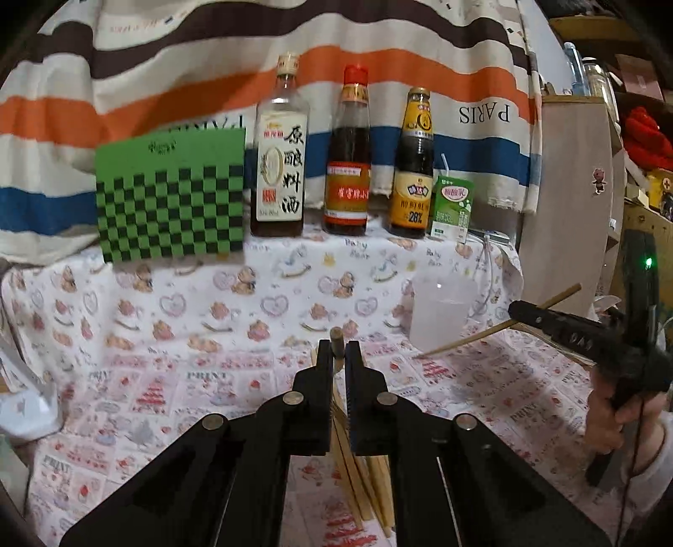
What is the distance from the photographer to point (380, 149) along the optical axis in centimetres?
35.9

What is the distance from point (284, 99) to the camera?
26.1cm

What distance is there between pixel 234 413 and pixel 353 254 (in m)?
0.241

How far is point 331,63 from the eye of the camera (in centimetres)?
27.5

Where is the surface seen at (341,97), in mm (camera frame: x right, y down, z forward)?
(9, -260, 299)

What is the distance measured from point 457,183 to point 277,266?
31.8 centimetres

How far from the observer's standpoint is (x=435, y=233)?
16.57 inches

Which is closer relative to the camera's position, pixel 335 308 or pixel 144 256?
pixel 144 256

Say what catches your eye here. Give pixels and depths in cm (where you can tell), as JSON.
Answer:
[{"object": "bear-print cloth", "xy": [210, 319], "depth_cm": 30.1}, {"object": "striped cloth", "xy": [324, 65], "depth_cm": 27.2}, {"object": "pale wooden panel", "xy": [572, 202]}]

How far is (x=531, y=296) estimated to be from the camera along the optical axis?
1.410ft

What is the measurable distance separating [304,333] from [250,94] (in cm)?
37.7

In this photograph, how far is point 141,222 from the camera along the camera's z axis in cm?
21.0

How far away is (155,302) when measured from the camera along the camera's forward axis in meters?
0.263

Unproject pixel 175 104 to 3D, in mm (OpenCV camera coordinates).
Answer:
(-219, -241, 241)

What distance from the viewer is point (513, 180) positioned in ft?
1.095

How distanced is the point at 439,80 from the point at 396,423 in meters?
0.496

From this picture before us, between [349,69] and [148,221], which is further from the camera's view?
[349,69]

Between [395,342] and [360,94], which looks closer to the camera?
[360,94]
